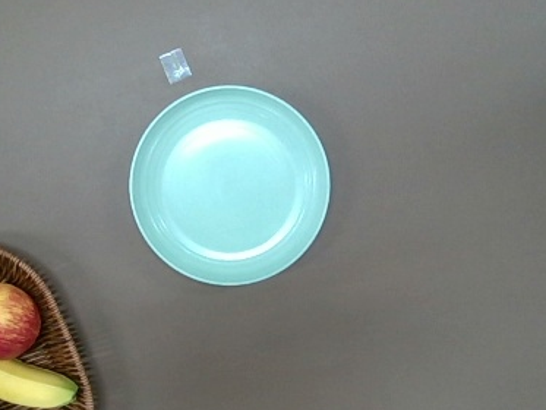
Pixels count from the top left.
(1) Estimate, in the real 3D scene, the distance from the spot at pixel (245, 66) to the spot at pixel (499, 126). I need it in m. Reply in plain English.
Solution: Estimated: 0.266 m.
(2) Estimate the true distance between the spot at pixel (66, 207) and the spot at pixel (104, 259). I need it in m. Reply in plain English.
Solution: They're about 0.067 m apart.
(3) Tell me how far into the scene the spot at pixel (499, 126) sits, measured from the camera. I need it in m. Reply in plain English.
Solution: The camera is 0.604 m from the spot at pixel (499, 126).
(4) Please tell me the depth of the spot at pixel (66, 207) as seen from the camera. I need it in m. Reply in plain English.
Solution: That's 0.569 m.
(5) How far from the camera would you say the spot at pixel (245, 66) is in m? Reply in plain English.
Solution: Depth: 0.576 m.
